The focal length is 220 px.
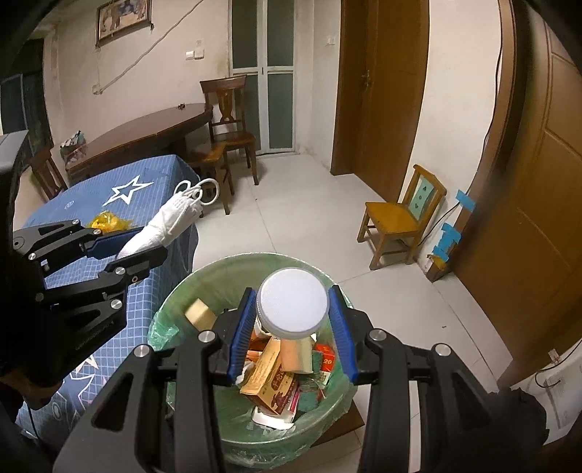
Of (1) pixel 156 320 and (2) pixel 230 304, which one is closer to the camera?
(1) pixel 156 320

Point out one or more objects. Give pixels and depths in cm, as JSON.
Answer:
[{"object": "mask", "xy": [171, 218], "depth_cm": 14.9}, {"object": "white-lidded jar", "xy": [293, 307], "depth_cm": 10.3}, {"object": "dark dining table", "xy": [146, 135], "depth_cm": 82.1}, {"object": "bin", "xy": [171, 309], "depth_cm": 23.1}]

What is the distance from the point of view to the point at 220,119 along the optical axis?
1.754 meters

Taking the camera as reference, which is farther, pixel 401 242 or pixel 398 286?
pixel 401 242

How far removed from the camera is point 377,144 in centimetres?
149.7

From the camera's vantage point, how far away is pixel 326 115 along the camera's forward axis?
5.732ft

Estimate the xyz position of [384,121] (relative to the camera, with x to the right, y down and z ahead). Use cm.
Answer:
(65.9, -85.7, 133.7)

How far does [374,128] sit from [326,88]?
0.600 metres

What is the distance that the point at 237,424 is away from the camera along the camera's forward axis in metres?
0.169

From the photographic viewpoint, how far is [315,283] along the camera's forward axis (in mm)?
111

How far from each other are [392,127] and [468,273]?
1.056 meters

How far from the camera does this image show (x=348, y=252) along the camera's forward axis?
48.13 inches

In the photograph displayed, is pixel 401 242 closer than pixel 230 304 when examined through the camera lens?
No

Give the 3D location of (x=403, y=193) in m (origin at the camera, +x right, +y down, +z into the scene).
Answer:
(0.627, -0.271, 1.139)

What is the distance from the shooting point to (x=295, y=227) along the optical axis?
54.44 inches

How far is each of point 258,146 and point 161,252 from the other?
232.1 centimetres

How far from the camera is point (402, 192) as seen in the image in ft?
3.758

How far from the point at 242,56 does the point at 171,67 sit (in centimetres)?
66.1
